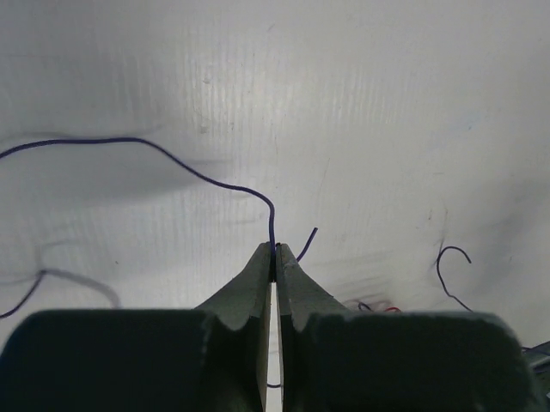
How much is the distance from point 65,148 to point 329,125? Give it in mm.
Somewhere around 130 millimetres.
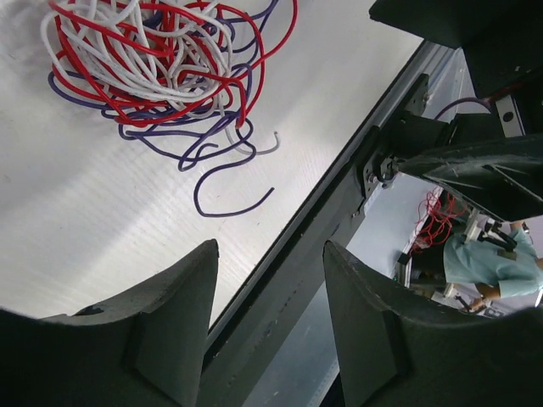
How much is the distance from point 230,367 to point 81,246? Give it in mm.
Somewhere around 242 millimetres.
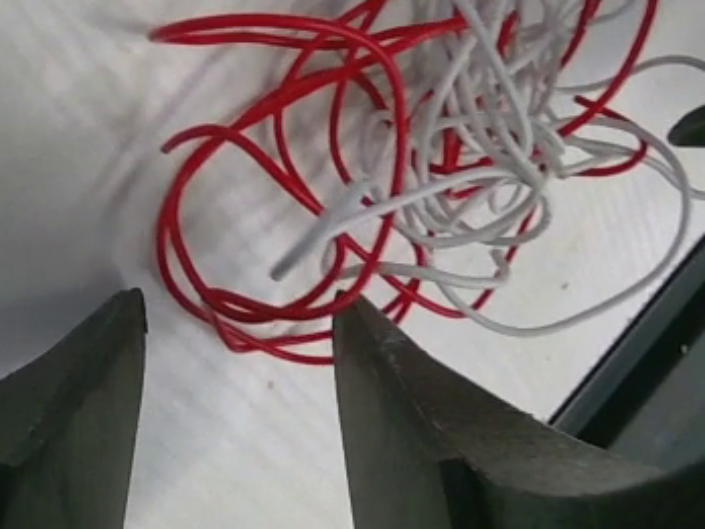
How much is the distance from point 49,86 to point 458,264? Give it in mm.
Somewhere around 115 millimetres.
